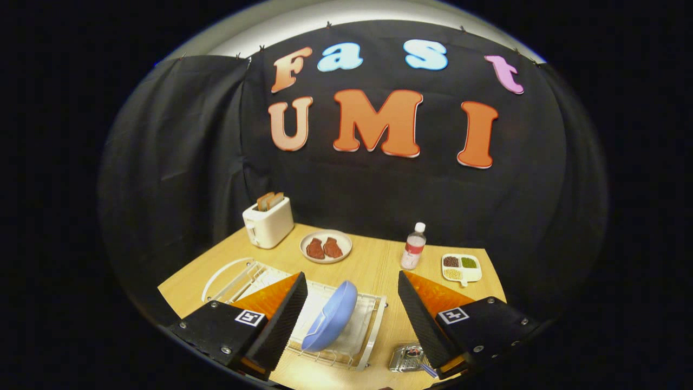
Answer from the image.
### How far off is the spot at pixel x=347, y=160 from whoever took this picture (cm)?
Approximately 67.9 cm

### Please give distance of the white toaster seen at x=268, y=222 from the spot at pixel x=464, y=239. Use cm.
Approximately 77.8 cm

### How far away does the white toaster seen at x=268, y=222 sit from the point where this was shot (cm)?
Approximately 57.4 cm

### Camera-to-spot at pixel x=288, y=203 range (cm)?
Approximately 69.5 cm

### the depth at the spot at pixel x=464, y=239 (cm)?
Approximately 62.8 cm

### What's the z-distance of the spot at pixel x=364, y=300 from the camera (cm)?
Approximately 39.3 cm

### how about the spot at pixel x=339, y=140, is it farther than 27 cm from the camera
Yes

